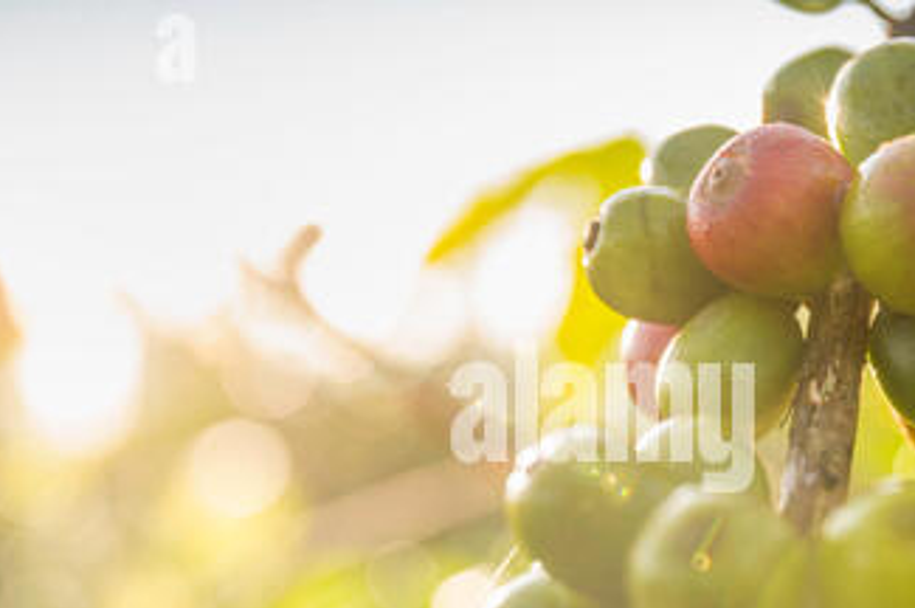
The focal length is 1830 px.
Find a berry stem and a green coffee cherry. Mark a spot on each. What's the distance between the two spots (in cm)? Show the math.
Berry stem: at (826, 406), depth ≈ 15.8 cm
Green coffee cherry: at (899, 575), depth ≈ 13.3 cm
Gap in the image plane ≈ 1.3 cm
Depth gap = 15.8 - 13.3 = 2.5 cm
Straight-line distance = √(gap in the image plane² + depth gap²) = √(1.3² + 2.5²) = 2.8 cm
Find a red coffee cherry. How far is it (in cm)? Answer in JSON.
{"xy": [772, 212], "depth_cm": 16.2}
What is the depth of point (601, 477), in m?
0.148
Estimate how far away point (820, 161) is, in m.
0.166
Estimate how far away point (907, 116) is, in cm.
17.7
